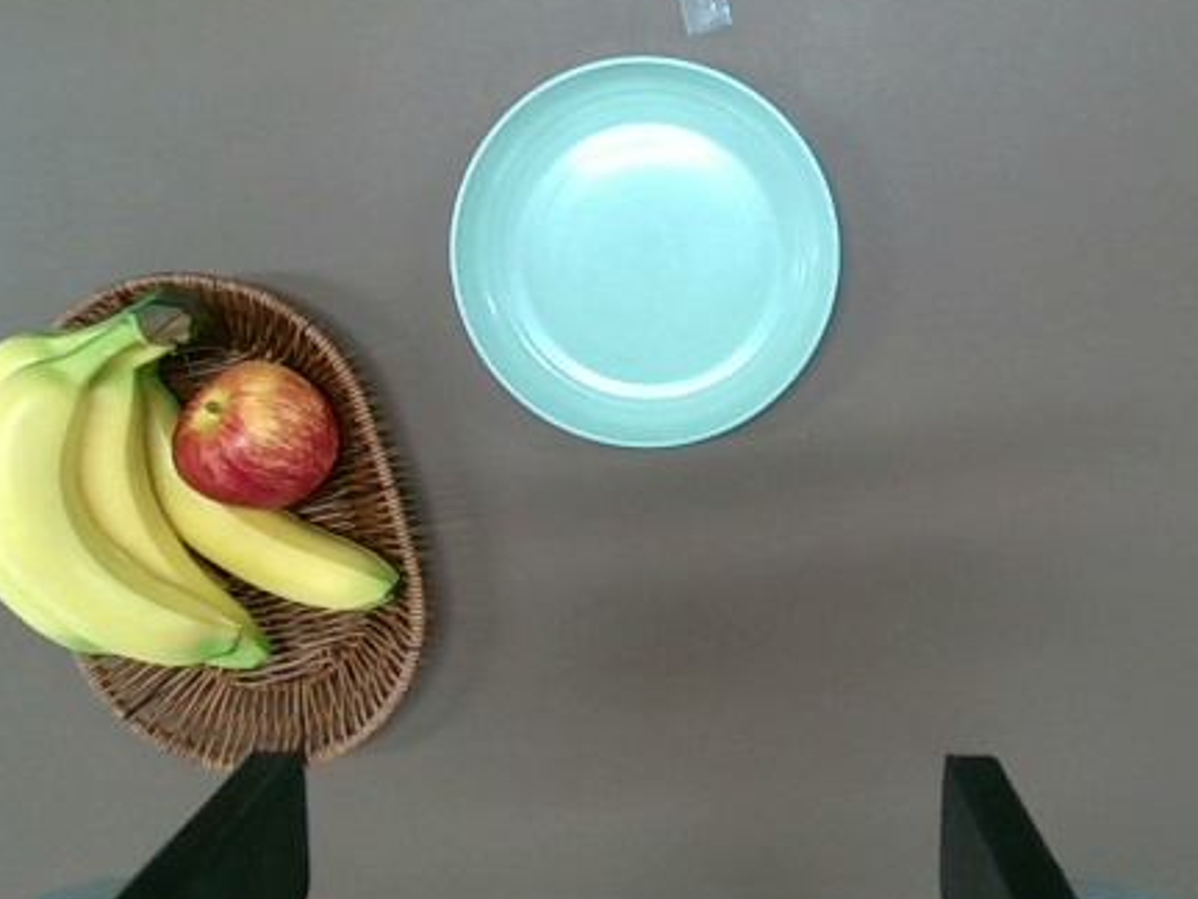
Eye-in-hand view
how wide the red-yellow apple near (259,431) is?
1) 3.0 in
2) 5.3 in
1
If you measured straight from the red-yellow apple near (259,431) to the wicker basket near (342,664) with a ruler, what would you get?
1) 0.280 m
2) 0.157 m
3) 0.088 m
2
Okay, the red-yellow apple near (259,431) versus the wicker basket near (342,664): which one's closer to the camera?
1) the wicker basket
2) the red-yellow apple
2
